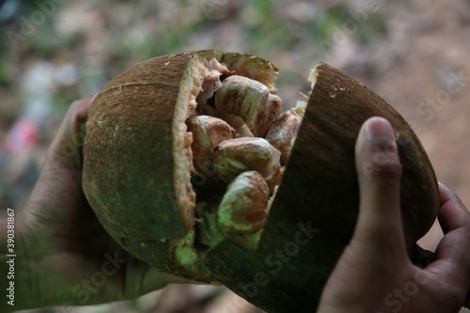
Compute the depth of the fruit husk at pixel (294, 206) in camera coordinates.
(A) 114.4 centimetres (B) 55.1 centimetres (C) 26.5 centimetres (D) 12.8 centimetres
(C)
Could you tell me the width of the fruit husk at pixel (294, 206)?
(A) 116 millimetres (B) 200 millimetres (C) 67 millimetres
(A)
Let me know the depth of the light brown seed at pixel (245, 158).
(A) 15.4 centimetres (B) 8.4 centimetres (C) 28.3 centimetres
(C)
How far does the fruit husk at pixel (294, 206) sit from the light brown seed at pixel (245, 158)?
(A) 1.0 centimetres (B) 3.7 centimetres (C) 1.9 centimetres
(B)
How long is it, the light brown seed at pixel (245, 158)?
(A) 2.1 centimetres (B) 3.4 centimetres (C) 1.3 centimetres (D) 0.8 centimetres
(B)
